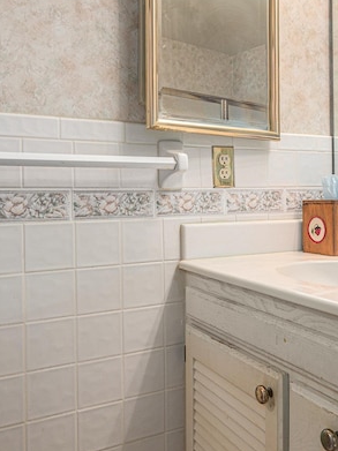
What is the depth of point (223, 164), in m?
1.23
